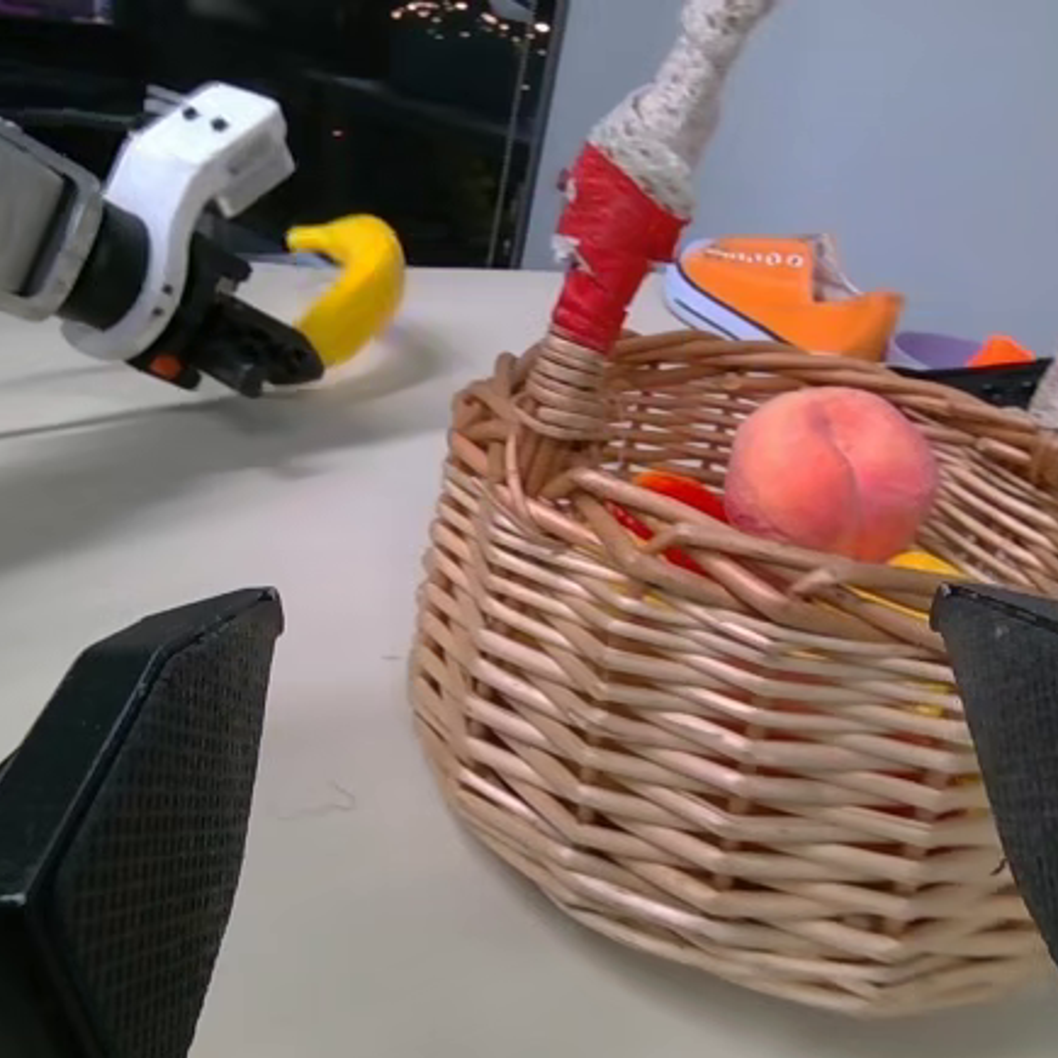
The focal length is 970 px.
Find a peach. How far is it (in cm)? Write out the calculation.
Pixel: (835, 473)
Endpoints: (736, 447), (935, 491)
Span in the image = sqrt((935 - 736)**2 + (491 - 447)**2) = 204 px
Physical span ~ 5.8 cm
Depth = focal length * physical span / span in the image = 970 * 5.8 / 204 = 27.6 cm
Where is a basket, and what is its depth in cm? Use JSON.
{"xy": [716, 752], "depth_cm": 17.7}
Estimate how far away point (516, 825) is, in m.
0.210
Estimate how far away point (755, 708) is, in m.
0.170
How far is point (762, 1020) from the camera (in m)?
0.206
